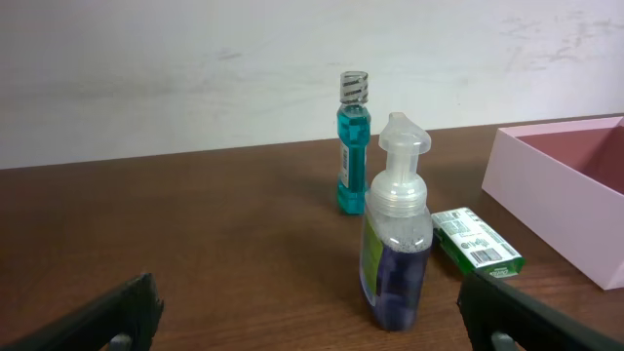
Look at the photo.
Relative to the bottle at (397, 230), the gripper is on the left.
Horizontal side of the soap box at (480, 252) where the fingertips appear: left
